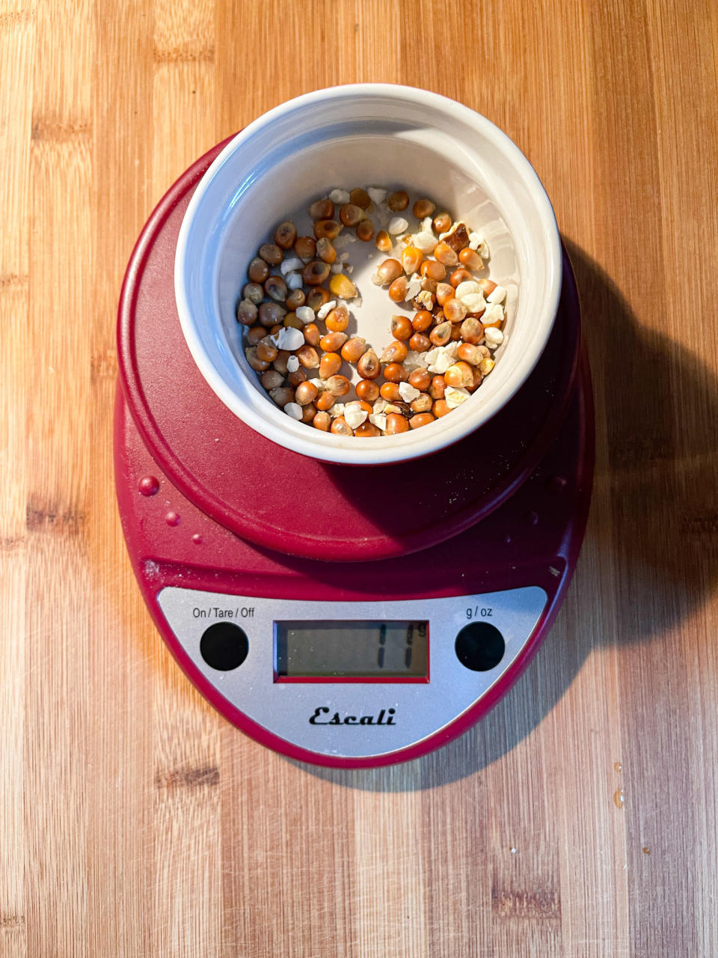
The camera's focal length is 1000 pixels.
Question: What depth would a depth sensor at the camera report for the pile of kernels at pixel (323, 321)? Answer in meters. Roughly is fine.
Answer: The camera is 0.32 m from the pile of kernels at pixel (323, 321).

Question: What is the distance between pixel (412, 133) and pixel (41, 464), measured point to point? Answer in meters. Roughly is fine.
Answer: roughly 0.16 m

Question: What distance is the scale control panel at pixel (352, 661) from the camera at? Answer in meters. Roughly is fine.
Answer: Roughly 0.31 m from the viewpoint.

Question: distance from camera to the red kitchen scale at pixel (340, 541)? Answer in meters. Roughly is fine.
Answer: Estimated at 0.29 m.

